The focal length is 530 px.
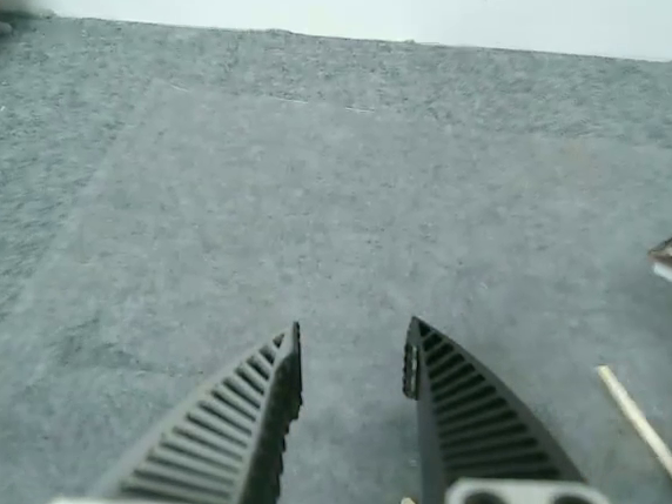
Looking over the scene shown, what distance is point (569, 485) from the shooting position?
7.6cm

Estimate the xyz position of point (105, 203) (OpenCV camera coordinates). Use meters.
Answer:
(-0.136, -0.028, 0.315)

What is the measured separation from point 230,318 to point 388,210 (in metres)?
0.112

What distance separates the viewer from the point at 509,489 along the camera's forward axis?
7.4 centimetres

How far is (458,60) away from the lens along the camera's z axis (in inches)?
15.65

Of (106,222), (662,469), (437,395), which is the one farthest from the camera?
(106,222)

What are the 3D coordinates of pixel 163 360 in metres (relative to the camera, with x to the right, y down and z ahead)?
(-0.084, 0.053, 0.260)

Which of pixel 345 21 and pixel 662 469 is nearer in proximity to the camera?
pixel 662 469

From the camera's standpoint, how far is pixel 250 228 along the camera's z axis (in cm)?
30.7

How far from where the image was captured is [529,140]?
0.350m

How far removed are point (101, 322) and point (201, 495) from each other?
0.707 feet

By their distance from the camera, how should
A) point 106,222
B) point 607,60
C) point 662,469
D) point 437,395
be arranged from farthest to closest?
point 607,60, point 106,222, point 662,469, point 437,395

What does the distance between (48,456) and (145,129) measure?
20.6cm

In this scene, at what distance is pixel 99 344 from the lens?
264 millimetres

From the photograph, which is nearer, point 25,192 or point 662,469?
point 662,469

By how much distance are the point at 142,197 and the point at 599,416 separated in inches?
10.68

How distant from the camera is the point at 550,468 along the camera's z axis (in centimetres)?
8.3

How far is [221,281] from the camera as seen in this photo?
0.286 meters

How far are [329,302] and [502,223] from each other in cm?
11.4

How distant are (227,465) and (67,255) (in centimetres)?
24.8

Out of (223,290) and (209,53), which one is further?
(209,53)

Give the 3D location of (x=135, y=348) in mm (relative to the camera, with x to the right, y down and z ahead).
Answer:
(-99, 47, 263)

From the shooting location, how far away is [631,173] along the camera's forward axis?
33.4cm
